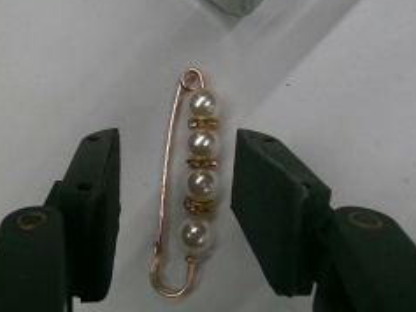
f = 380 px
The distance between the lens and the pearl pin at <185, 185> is 5 inches.
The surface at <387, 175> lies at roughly 5 inches from the camera.
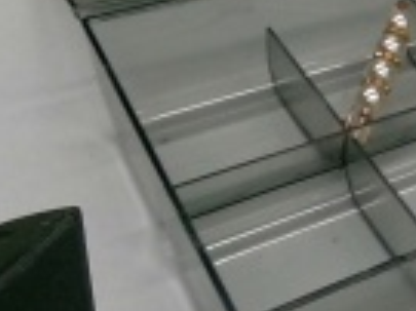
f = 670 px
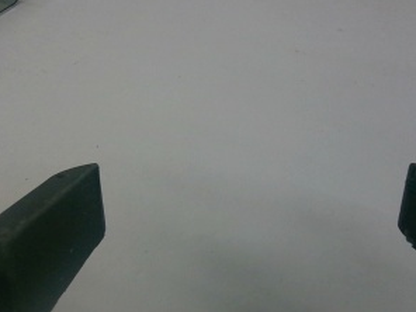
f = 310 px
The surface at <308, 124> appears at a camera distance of 8 inches.
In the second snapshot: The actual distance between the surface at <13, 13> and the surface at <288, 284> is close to 7 inches.
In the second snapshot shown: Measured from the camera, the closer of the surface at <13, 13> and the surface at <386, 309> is the surface at <386, 309>.
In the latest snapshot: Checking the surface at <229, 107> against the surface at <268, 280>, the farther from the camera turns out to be the surface at <229, 107>.
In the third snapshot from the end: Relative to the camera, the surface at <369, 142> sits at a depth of 5 inches.
